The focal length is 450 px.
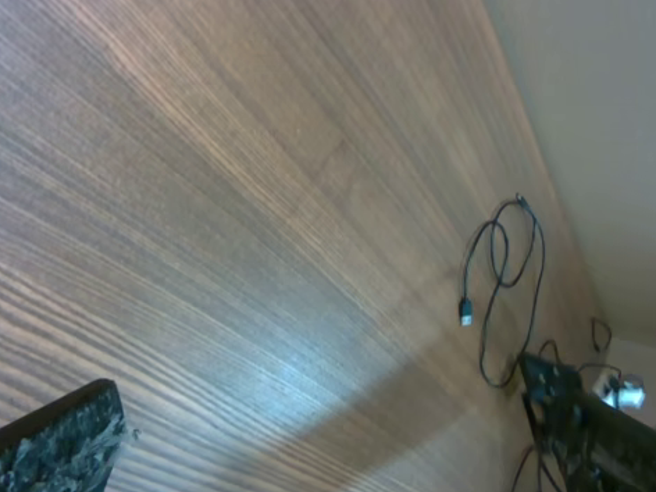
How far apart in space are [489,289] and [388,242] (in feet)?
0.742

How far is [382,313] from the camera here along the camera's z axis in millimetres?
443

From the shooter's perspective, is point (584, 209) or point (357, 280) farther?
point (584, 209)

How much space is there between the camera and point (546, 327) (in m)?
0.741

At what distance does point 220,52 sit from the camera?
0.300 meters

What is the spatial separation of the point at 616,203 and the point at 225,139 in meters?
0.642

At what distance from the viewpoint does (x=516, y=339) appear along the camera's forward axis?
2.177 ft

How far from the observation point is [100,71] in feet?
0.832

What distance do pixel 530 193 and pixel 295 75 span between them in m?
0.441

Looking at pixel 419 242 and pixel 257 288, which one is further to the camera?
pixel 419 242

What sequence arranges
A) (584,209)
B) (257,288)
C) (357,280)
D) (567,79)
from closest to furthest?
(257,288)
(357,280)
(567,79)
(584,209)

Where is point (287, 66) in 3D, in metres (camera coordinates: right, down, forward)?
(-0.030, -0.134, 0.338)

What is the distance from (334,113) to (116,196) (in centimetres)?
18.6

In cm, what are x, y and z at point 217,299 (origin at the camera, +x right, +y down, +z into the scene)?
(-7.7, 3.7, 31.7)

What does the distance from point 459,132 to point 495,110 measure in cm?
8.9

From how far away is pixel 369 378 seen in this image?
0.438 metres

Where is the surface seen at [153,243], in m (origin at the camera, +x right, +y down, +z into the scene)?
(-0.108, -0.001, 0.283)

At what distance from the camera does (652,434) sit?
0.227 ft

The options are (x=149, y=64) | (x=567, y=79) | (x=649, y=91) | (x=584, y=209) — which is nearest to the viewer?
(x=149, y=64)

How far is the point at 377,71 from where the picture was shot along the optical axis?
1.324 feet

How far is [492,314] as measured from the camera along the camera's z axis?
0.602 m

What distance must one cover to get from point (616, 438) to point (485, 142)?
20.45 inches

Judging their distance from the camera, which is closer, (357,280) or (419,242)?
(357,280)
